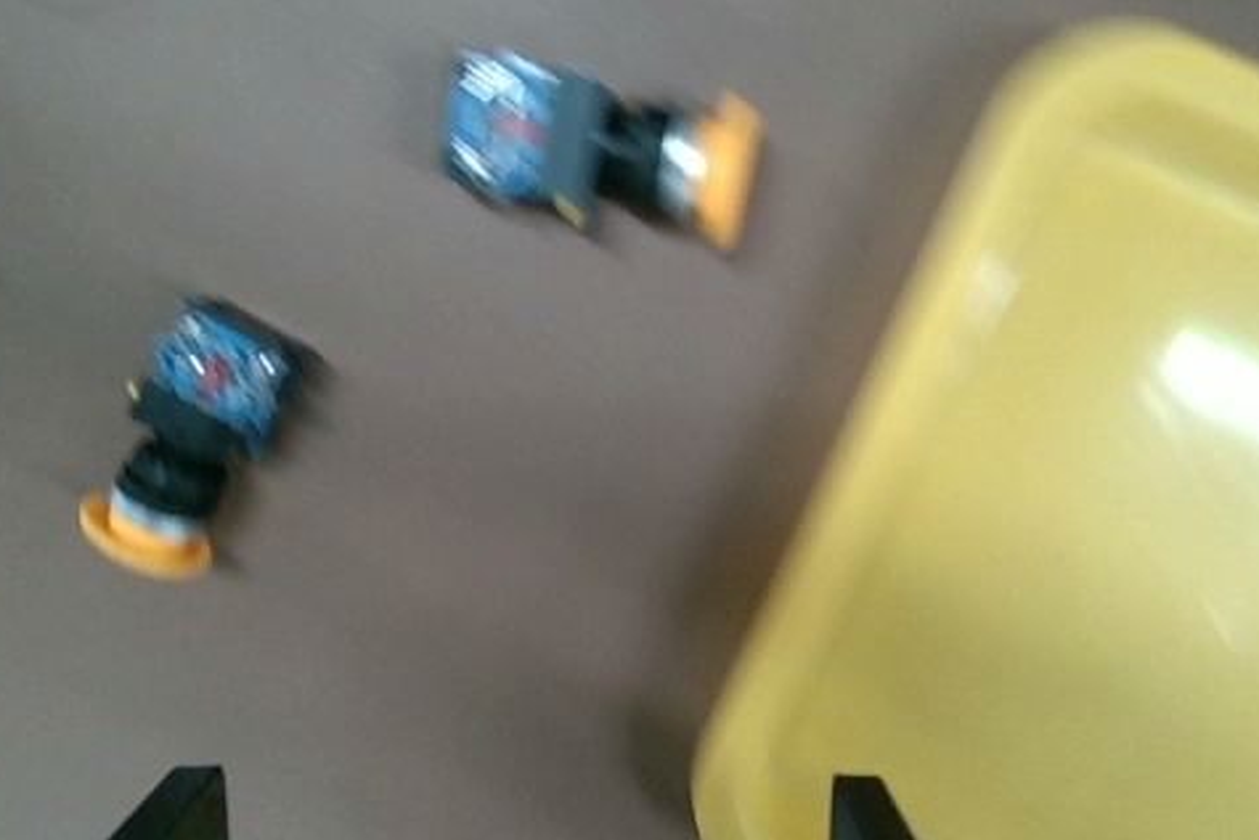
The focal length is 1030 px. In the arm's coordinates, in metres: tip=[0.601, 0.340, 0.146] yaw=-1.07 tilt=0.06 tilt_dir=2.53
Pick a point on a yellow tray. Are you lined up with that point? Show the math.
Yellow tray: at (1109, 592)
Going straight down, the gripper lands at: (591, 548)
Offset right in the picture ~ 0.157 m
Offset up in the picture ~ -0.014 m
Picture right, in the arm's axes = (cos(yaw), sin(yaw)) = (cos(-1.07), sin(-1.07)) = (0.480, -0.877)
Picture up, in the arm's axes = (-sin(yaw), cos(yaw)) = (0.877, 0.480)
Move = offset right * picture right + offset up * picture up = 0.157 * (0.480, -0.877) + (-0.014) * (0.877, 0.480) = (0.063, -0.144) m
Goal = tip + move = (0.601, 0.340) + (0.063, -0.144) = (0.664, 0.196) m
Distance to move = sqrt(0.063**2 + (-0.144)**2) = 0.157 m
Lined up (within 0.02 m)? 0.157 >= 0.02, so no
